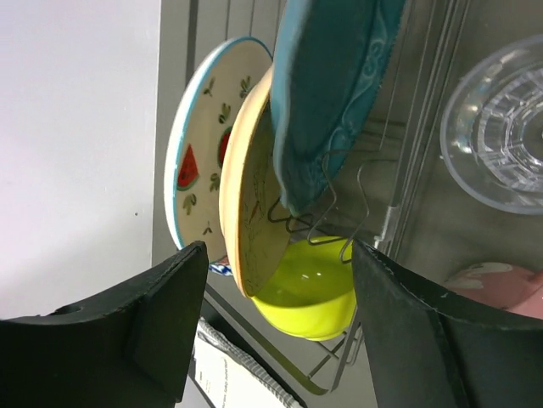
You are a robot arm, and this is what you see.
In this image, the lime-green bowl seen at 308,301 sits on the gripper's right.
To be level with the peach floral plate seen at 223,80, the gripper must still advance 170 mm.
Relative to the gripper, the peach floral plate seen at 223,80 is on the left.
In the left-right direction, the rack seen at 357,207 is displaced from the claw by 82 mm right.
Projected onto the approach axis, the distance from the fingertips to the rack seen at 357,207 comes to 138 mm.
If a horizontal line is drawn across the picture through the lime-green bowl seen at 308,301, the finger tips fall above it.
